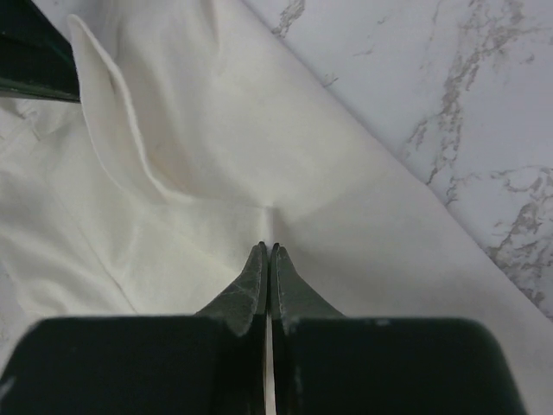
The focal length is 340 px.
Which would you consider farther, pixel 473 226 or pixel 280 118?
pixel 280 118

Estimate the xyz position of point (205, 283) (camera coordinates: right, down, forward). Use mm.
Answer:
(-37, 39, 178)

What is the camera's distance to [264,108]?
17.0 cm

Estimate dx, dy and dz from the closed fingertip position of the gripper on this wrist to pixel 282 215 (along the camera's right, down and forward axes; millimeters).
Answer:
(5, -17, 13)

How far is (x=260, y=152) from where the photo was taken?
168 millimetres

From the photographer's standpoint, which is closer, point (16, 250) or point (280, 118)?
point (280, 118)

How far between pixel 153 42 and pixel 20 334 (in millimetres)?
222

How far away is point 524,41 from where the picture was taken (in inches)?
5.44

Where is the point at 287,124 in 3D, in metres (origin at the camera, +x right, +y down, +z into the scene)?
(0.006, -0.040, 0.164)

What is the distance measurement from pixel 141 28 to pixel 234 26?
0.193 feet

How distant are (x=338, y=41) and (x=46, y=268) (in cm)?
22.6

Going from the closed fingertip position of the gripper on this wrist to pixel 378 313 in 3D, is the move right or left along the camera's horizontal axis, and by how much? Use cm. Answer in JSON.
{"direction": "right", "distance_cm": 4.6}

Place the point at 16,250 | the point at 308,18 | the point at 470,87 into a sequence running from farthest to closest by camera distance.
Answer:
the point at 16,250 → the point at 308,18 → the point at 470,87

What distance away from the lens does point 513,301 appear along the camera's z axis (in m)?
0.13

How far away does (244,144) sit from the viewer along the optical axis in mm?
172

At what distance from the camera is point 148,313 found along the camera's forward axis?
0.19 meters

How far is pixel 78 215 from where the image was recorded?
8.33 inches

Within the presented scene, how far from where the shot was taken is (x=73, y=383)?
0.101 feet

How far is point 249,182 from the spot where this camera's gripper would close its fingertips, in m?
0.04

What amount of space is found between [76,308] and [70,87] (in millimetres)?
132

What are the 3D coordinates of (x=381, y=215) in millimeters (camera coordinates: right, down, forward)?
(46, 3, 146)

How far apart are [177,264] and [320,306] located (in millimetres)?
119

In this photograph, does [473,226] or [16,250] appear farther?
[16,250]

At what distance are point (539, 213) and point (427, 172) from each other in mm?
44

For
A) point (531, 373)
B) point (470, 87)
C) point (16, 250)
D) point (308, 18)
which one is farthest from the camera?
point (16, 250)

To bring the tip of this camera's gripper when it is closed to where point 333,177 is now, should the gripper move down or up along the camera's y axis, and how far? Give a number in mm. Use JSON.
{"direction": "up", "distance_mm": 35}

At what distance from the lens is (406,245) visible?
143 mm
